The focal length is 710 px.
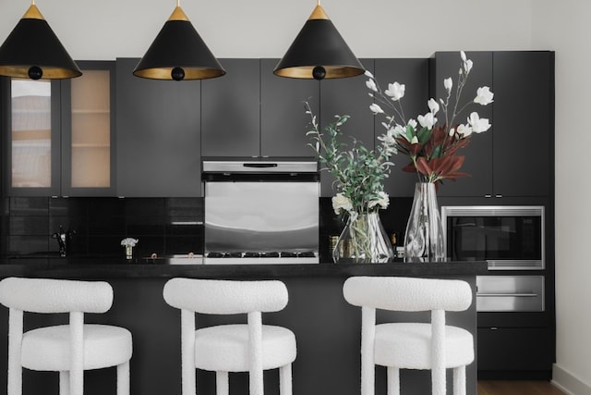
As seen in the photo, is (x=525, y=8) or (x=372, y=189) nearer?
(x=372, y=189)

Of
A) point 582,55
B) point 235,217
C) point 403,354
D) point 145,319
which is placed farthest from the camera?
point 235,217

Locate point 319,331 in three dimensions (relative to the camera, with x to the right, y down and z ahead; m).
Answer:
(0.11, 0.60, 3.14)

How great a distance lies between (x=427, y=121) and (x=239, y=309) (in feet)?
3.97

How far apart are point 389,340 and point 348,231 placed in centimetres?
68

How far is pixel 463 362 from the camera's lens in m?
2.65

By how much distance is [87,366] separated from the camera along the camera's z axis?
273 centimetres

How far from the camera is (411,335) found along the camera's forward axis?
2656mm

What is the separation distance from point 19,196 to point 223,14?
2092 millimetres

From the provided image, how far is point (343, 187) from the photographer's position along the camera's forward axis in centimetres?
324

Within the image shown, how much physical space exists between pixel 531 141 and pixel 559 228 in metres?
0.64

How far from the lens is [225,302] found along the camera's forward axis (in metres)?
2.59

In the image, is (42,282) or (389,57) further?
(389,57)

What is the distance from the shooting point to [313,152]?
5195 mm

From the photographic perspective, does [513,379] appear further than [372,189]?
Yes

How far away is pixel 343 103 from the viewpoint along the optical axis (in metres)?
5.20

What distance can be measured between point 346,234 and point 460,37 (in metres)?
2.95

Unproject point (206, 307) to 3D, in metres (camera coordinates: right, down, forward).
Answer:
(-0.33, 0.41, 2.62)

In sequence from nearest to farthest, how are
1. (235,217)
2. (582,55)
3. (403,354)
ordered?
(403,354) < (582,55) < (235,217)

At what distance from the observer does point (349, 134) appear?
5203 mm

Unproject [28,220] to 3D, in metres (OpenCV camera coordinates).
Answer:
(-2.13, 0.18, 5.62)

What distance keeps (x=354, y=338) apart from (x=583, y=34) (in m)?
2.67

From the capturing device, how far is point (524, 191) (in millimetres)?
4969
